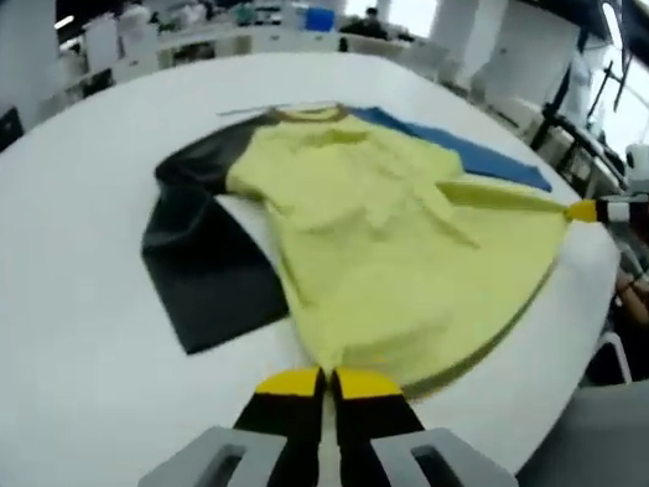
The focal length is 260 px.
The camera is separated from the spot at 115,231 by 204 millimetres.
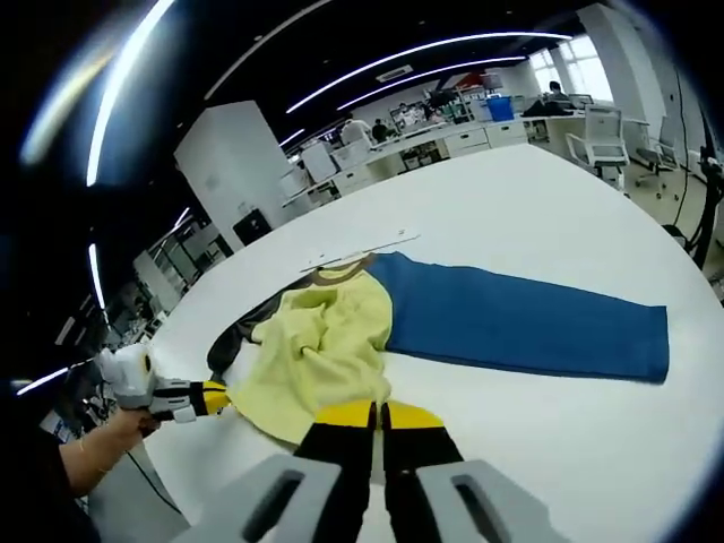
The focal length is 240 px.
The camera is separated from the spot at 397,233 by 475 millimetres.
